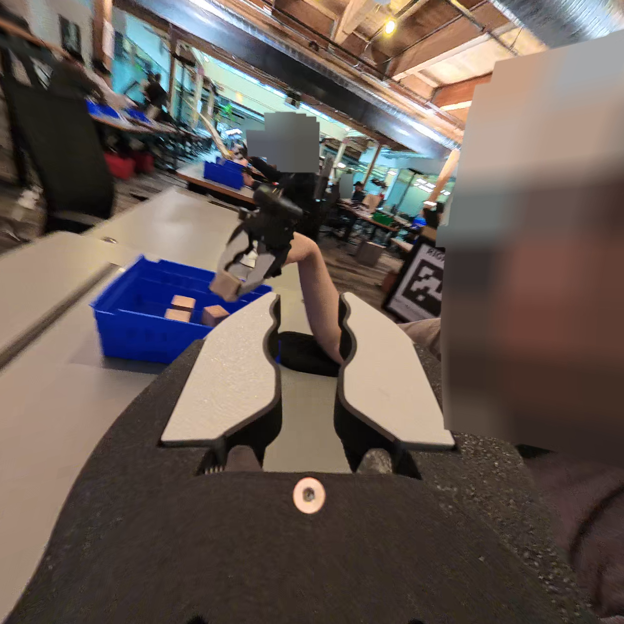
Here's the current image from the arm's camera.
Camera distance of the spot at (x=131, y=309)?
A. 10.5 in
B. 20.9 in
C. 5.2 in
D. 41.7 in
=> B
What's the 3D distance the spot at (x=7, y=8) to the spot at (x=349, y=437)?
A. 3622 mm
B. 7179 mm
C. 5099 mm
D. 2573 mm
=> A
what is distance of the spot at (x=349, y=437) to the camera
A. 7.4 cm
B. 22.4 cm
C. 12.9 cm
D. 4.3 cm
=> A
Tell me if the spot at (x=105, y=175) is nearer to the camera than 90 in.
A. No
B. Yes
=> B
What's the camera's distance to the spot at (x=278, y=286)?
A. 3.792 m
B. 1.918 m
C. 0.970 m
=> C
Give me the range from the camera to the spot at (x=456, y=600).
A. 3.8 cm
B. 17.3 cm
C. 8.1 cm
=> A
